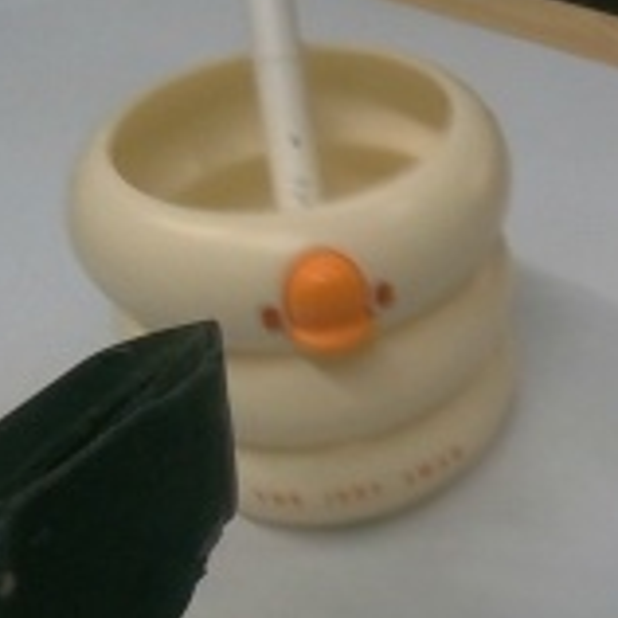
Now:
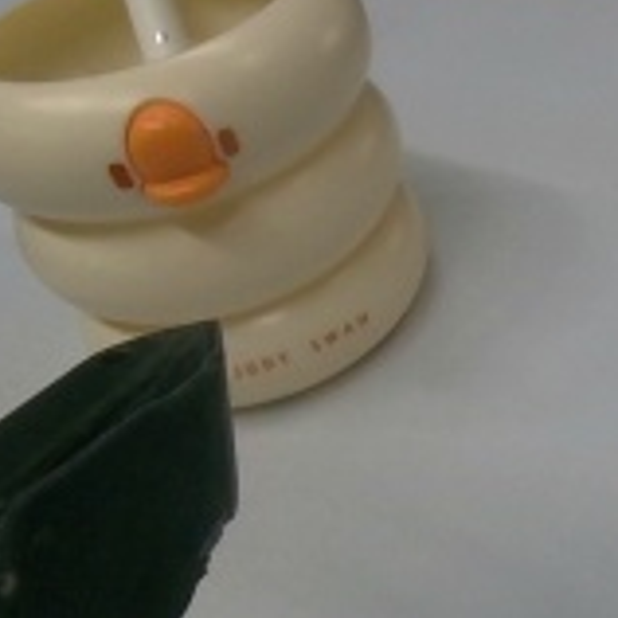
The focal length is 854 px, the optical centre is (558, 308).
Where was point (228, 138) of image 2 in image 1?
[385, 293]
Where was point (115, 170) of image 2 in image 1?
[267, 313]
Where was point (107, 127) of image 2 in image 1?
[266, 268]
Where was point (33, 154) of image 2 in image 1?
[179, 282]
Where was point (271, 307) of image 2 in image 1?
[374, 438]
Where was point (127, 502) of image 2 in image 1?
on the gripper
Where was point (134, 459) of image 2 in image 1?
on the gripper
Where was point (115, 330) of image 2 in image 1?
hidden
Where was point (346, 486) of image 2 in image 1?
out of view
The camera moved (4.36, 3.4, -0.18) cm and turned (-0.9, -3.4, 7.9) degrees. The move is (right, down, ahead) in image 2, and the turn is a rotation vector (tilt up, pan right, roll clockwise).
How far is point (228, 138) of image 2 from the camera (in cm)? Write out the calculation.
Same point in image 1: (385, 293)
Lens distortion: small
With the camera's turn undone = (385, 293) rotated by (0.9, 3.4, -7.9) degrees = (436, 300)
Disparity in x = 436 - 228 = 208 px
Pixels from centre = 436 - 558 = -122 px
Depth = (focal length * move right - pixels from centre * move ahead) / disparity = (854 * 4.36 - (-122) * (-0.18)) / 208 = (3723.44 - 21.96) / 208 = 3701.48 / 208 = 17.8 cm
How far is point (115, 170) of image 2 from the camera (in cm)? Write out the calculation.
Same point in image 1: (267, 313)
Lens distortion: small
With the camera's turn undone = (267, 313) rotated by (0.9, 3.4, -7.9) degrees = (325, 335)
Disparity in x = 325 - 115 = 210 px
Pixels from centre = 325 - 558 = -233 px
Depth = (focal length * move right - pixels from centre * move ahead) / disparity = (854 * 4.36 - (-233) * (-0.18)) / 210 = (3723.44 - 41.94) / 210 = 3681.5 / 210 = 17.5 cm
